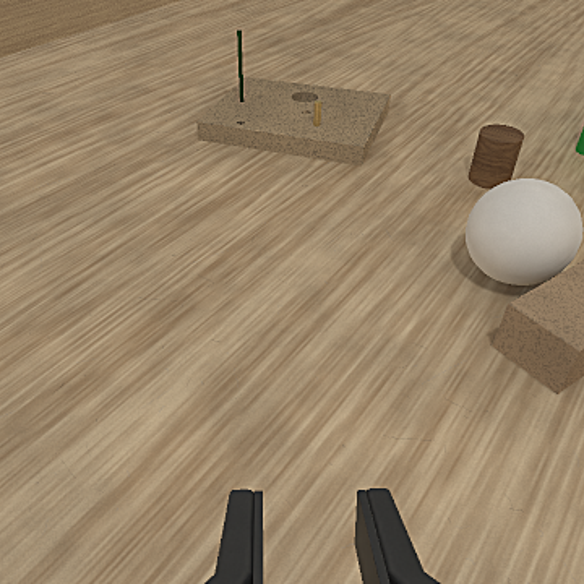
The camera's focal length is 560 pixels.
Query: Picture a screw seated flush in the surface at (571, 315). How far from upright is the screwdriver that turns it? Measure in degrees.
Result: 0°.
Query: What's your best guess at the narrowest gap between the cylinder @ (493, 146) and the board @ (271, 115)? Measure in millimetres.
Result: 89 mm.
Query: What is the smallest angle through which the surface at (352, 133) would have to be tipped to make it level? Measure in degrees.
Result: 0°.
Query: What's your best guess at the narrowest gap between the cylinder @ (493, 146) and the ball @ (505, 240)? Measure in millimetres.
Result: 78 mm.
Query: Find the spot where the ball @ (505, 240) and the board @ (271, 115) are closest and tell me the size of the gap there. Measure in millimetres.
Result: 137 mm.
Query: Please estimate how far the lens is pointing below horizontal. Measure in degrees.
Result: 41°.
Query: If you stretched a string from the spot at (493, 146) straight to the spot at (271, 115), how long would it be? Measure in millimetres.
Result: 202 mm.
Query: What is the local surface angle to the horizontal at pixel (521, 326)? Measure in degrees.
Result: 90°.
